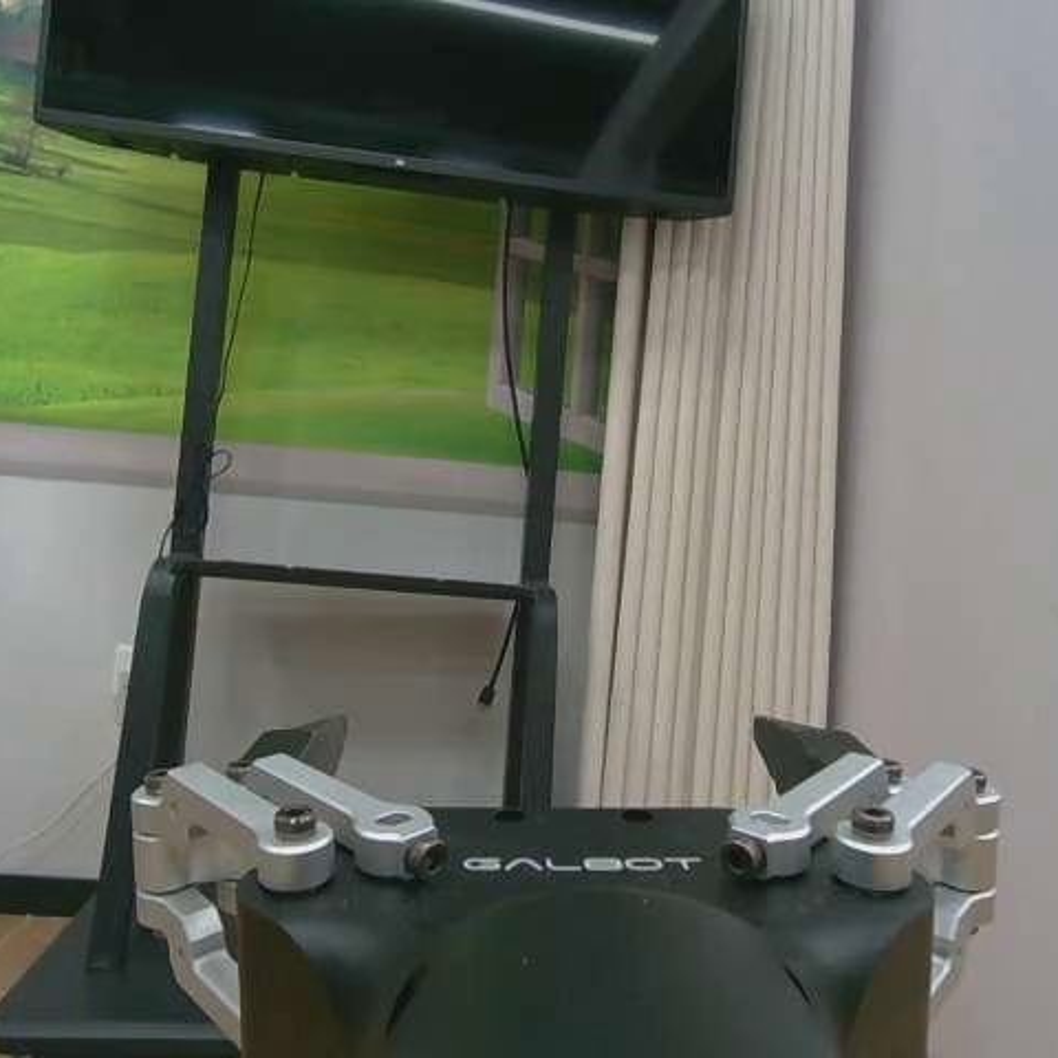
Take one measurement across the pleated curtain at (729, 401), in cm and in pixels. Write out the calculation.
Physical span ≈ 31.2 cm
Edges: (639, 396), (837, 409)
Span in the image = √((837 - 639)² + (409 - 396)²) = 198 px
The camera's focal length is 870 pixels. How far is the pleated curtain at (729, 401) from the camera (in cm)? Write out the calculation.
Depth = focal length × physical span / span in the image = 870 × 31.2 / 198 = 137.1 cm
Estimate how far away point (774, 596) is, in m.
1.324
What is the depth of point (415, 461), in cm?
143.1
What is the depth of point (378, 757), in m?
1.425
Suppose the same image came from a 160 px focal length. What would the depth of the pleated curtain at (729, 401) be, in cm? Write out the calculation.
Depth = focal length × physical span / span in the image = 160 × 31.2 / 198 = 25.2 cm
